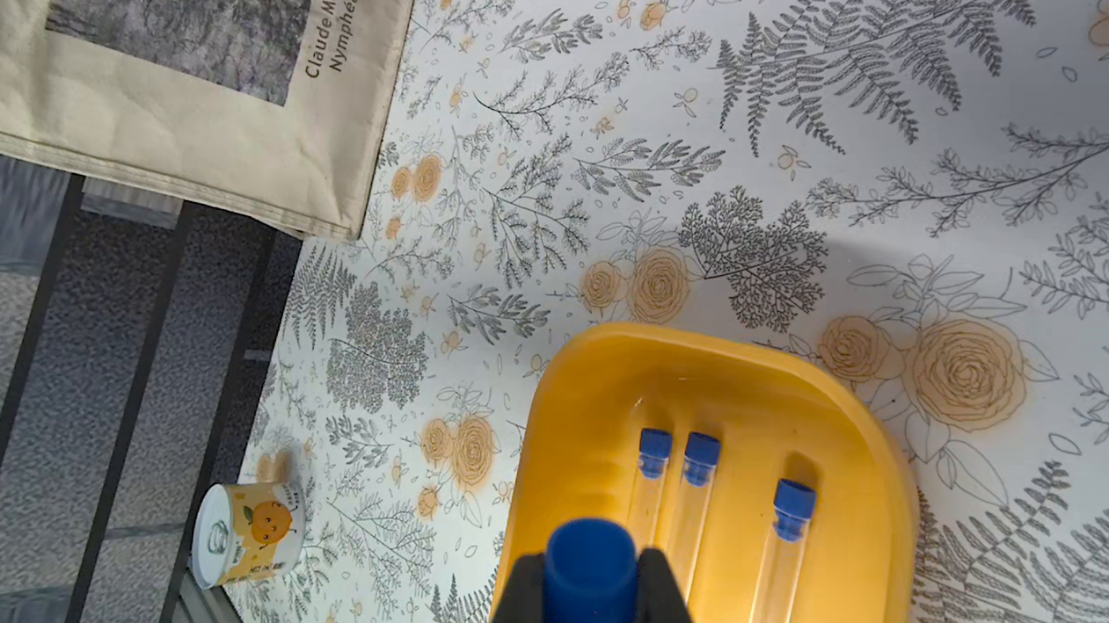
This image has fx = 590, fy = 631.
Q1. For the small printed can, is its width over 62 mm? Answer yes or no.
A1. yes

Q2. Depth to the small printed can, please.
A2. about 482 mm

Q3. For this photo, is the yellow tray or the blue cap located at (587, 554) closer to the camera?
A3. the blue cap

